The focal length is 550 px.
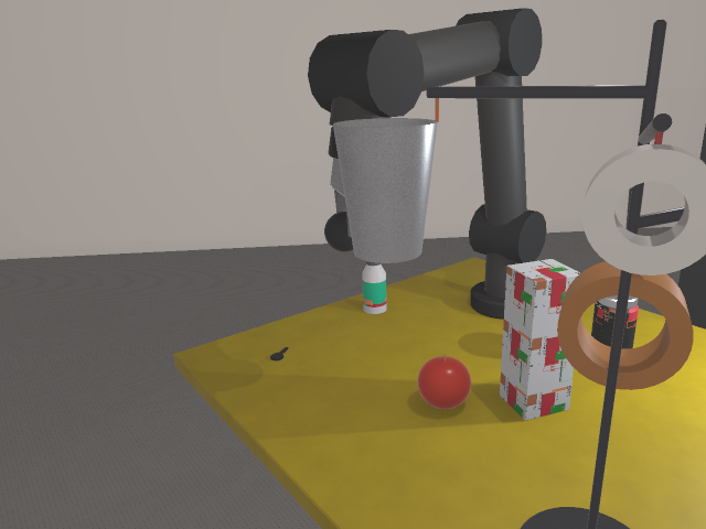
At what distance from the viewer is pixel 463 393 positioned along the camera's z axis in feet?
2.498

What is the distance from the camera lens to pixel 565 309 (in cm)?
49.2

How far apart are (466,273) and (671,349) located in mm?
846

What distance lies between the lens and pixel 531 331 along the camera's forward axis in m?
0.707

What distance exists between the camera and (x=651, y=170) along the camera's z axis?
0.247m

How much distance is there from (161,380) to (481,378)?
6.398 ft

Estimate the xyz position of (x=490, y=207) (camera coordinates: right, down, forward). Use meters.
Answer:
(0.262, -0.107, 1.021)

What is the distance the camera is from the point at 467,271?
1.320 metres

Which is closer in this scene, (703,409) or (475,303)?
(703,409)

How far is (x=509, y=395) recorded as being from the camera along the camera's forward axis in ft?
2.576

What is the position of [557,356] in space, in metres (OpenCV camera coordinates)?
(0.281, 0.126, 0.732)

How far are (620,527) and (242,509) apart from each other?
1403mm

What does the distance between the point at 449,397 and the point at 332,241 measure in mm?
270

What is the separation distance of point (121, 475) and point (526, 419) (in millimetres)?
1613

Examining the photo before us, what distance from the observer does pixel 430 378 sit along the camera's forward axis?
0.762 meters

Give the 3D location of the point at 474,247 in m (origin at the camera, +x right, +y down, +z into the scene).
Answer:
(0.246, -0.034, 1.084)

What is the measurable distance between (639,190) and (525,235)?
2.033 feet

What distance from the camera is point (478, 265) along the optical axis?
1.362 metres

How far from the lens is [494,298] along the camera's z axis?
1074 millimetres
